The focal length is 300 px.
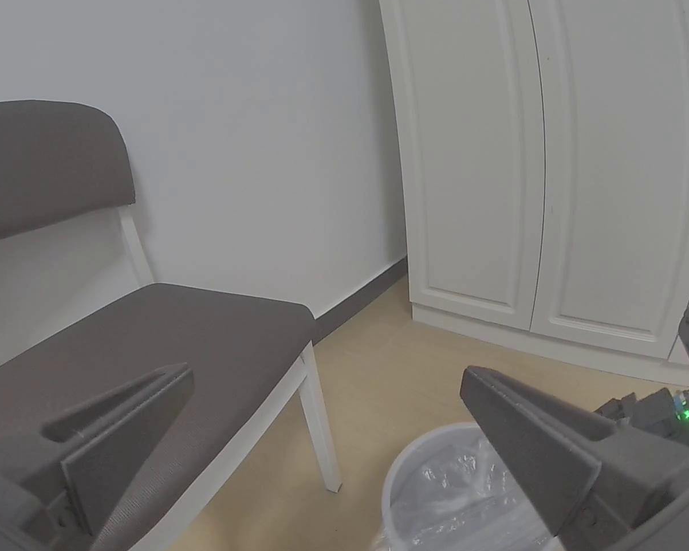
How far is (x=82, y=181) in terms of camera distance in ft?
1.184

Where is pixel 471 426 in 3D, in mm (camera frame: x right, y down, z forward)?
(186, 226, 405)

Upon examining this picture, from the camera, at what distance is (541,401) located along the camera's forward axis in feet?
0.218

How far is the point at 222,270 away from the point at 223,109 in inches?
15.51

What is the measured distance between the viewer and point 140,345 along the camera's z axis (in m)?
0.324

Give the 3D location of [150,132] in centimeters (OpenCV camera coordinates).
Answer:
(-40.1, -28.5, 49.0)

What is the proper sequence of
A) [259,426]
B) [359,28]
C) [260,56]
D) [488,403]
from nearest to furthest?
[488,403], [259,426], [260,56], [359,28]

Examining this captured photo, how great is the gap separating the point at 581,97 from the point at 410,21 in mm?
474

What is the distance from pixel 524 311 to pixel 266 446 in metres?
0.753

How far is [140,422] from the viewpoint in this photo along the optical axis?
0.219ft

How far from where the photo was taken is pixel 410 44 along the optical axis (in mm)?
640

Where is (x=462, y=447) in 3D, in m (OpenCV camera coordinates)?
(0.177, 0.261, 0.410)

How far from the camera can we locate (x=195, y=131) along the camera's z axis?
561 millimetres

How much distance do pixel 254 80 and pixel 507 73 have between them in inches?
24.70

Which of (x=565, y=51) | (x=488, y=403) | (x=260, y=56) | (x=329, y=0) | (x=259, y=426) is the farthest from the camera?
(x=329, y=0)

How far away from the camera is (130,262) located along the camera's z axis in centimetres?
51.4

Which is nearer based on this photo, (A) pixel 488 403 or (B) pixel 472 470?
(A) pixel 488 403

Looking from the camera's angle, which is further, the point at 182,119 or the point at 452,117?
the point at 452,117

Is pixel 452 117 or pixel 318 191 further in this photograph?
pixel 318 191

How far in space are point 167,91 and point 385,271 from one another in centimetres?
102.0

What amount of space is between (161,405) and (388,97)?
1.261 metres

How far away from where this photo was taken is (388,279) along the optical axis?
50.70 inches

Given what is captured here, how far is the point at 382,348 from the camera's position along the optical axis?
3.163ft
